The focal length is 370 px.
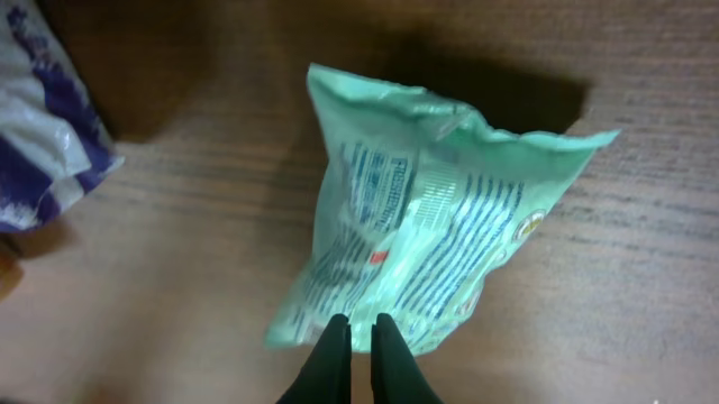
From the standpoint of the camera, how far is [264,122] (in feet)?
0.424

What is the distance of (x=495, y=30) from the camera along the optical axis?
99 millimetres

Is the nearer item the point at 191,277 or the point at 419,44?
the point at 419,44

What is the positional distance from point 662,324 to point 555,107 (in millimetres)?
113

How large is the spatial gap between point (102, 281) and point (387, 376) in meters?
0.213

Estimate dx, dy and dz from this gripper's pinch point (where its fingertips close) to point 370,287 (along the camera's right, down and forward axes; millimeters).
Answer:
(4, -9, 14)

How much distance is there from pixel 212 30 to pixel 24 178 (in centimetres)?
7.3

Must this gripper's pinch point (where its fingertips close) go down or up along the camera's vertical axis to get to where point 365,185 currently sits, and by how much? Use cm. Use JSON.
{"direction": "up", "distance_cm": 3.9}

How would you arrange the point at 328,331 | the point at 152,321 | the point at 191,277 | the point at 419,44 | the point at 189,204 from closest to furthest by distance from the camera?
the point at 328,331, the point at 419,44, the point at 189,204, the point at 191,277, the point at 152,321

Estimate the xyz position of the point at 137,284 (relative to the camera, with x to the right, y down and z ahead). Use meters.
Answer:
(-0.124, 0.048, 0.205)

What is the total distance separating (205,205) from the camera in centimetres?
15.9

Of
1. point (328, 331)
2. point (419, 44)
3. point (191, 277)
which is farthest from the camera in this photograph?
point (191, 277)

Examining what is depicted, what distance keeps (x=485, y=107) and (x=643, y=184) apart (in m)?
0.058

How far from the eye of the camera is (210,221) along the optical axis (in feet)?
0.538

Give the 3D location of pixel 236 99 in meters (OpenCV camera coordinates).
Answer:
(-0.041, -0.035, 0.126)

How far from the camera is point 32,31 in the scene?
0.111 m

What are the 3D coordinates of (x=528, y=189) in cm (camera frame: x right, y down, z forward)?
(4.3, -0.3, 9.1)

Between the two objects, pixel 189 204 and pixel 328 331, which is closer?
pixel 328 331

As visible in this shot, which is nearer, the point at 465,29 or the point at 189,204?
the point at 465,29

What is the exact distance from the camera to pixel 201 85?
12.5 centimetres

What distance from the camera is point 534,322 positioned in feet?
0.536

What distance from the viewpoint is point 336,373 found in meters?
0.066

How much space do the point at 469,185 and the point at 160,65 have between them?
0.109 metres

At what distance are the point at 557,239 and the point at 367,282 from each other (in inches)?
3.04

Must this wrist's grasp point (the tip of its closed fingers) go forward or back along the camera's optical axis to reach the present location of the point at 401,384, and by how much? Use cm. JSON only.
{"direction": "back", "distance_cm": 3.4}

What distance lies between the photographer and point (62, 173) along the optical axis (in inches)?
4.77

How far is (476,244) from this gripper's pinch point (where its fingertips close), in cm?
4.1
